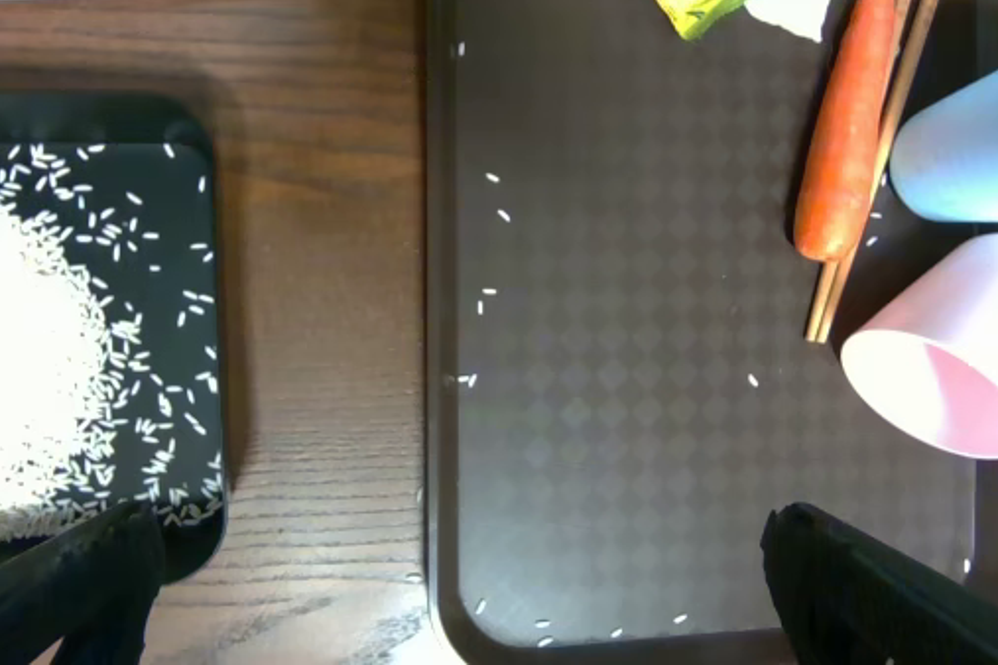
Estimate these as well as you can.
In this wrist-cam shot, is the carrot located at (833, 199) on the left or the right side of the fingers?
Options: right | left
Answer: right
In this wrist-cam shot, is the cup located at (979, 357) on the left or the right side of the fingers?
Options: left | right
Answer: right
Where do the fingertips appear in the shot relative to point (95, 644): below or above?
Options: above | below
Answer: above
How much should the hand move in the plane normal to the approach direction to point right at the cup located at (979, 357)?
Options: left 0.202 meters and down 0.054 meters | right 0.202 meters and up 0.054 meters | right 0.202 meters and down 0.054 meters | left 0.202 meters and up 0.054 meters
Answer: right 0.202 meters and down 0.054 meters
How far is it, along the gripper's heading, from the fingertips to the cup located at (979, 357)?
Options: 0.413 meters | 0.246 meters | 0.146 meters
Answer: 0.146 meters
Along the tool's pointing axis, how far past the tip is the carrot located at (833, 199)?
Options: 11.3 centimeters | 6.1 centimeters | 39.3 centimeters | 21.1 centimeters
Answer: 21.1 centimeters
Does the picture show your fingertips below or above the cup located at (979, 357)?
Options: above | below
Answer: below
